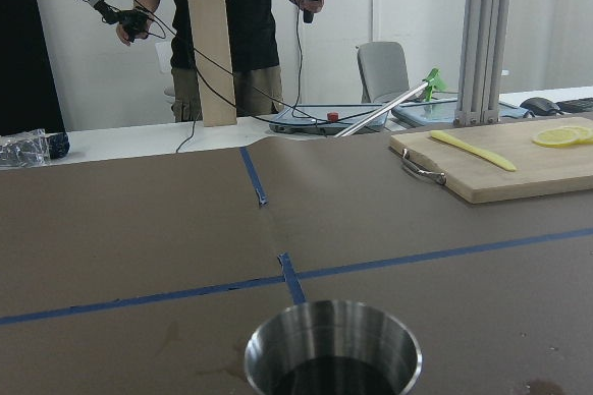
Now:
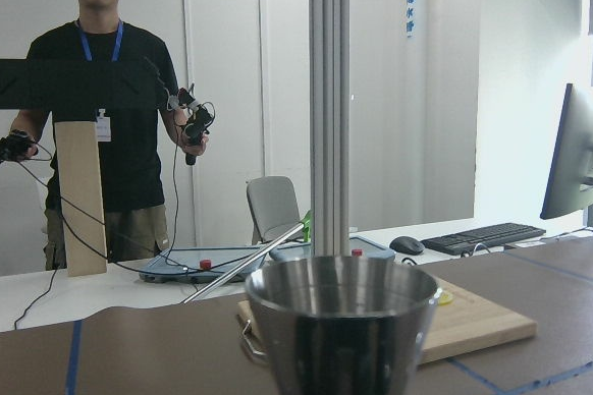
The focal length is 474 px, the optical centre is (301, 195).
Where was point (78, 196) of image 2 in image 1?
[210, 49]
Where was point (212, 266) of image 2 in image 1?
[339, 118]
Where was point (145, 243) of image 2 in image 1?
[263, 103]
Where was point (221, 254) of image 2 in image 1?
[345, 109]
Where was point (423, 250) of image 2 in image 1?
[556, 112]
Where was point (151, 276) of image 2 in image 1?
[281, 126]
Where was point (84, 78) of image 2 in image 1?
out of view
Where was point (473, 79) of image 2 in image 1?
out of view
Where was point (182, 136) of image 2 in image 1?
out of view
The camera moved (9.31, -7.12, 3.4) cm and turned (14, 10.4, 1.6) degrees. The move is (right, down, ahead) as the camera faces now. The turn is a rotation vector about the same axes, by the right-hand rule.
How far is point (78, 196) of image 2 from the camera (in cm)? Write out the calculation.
Same point in image 1: (210, 49)
Lens distortion: small
With the camera's turn undone = (210, 49) rotated by (-14, -10.4, -1.6) degrees = (120, 169)
Shift in x = 120 - 78 = 42 px
Pixels from centre = 120 - 301 = -181 px
Depth = (focal length * move right - pixels from centre * move ahead) / shift = (474 * 9.31 - (-181) * 3.4) / 42 = (4412.94 - (-615.4)) / 42 = 5028.34 / 42 = 119.7 cm
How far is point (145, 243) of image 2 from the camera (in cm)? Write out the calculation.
Same point in image 1: (263, 103)
Lens distortion: small
With the camera's turn undone = (263, 103) rotated by (-14, -10.4, -1.6) degrees = (174, 222)
Shift in x = 174 - 145 = 29 px
Pixels from centre = 174 - 301 = -127 px
Depth = (focal length * move right - pixels from centre * move ahead) / shift = (474 * 9.31 - (-127) * 3.4) / 29 = (4412.94 - (-431.8)) / 29 = 4844.74 / 29 = 167.1 cm
